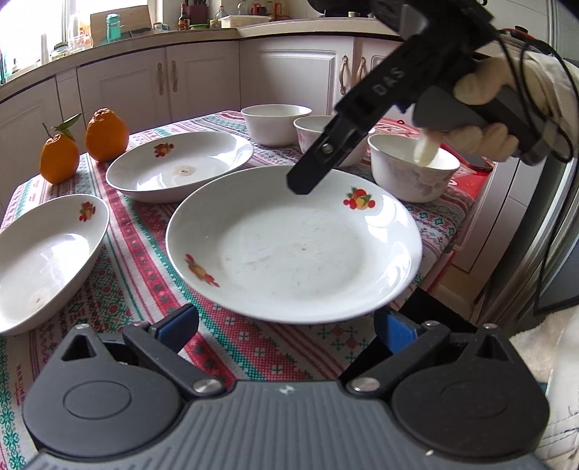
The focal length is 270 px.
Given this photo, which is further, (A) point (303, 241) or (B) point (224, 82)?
(B) point (224, 82)

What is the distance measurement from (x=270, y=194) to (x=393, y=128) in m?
0.489

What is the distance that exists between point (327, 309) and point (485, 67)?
0.659ft

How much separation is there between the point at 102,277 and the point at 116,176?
0.148 metres

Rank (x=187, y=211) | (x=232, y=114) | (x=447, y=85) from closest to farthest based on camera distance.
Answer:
(x=447, y=85) → (x=187, y=211) → (x=232, y=114)

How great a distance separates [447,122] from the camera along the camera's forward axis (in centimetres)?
15.5

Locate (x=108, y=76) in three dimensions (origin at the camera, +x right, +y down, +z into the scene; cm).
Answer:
(-67.4, -62.9, 70.3)

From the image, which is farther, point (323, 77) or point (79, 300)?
point (323, 77)

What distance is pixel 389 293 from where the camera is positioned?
0.133 metres

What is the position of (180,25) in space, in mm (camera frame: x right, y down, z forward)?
(-602, -1225, 1063)

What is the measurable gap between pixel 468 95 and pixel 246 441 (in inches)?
8.38

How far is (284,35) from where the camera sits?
83.6 centimetres

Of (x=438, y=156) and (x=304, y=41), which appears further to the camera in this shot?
(x=304, y=41)

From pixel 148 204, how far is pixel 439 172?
30.1 centimetres

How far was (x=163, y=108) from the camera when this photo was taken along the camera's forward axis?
960 mm

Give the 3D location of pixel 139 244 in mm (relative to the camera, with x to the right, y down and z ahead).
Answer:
(-128, 1, 211)

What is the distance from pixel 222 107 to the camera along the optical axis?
1.163m

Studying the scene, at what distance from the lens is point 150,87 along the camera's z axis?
0.861 m

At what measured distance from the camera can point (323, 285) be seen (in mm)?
174

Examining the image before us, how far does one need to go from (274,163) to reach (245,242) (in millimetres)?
172

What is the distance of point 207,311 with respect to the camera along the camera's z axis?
163 millimetres

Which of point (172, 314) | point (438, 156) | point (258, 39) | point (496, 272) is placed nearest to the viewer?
point (172, 314)

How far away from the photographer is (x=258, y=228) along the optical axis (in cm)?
22.3
